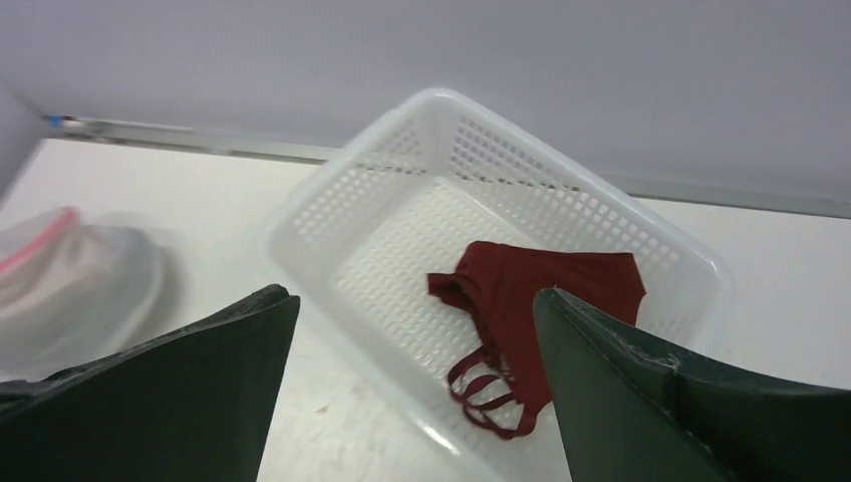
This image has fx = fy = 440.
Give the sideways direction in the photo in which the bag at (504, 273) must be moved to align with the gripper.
left
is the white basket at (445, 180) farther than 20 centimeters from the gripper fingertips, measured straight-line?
Yes.
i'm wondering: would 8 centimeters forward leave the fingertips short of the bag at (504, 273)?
Yes.
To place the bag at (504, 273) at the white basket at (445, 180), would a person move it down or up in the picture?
up
